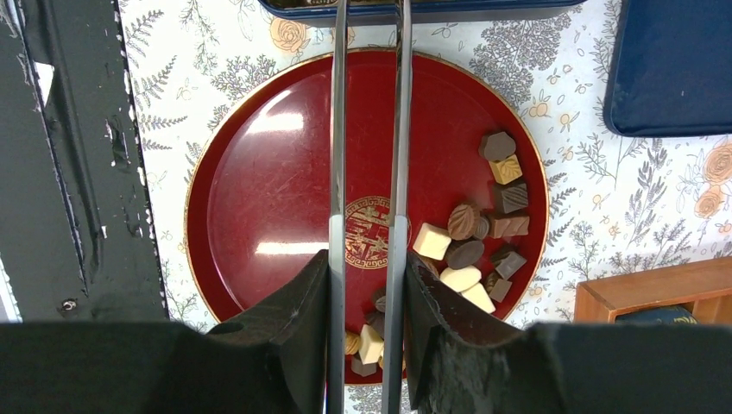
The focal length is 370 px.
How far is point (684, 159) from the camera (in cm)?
34.8
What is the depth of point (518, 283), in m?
0.346
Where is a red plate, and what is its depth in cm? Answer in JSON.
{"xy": [257, 196], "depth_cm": 30.9}
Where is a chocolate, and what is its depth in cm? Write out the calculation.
Position in the image: (496, 150)
Opposite edges: (480, 146), (515, 146)
Apparent size = 515 - 480 = 35 px
Real size ~ 2.9 cm
Distance from the camera = focal length * real size / apparent size = 370 * 2.9 / 35 = 30.7 cm
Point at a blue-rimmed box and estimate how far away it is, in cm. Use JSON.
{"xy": [423, 16], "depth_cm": 26.0}
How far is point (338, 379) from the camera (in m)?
0.118
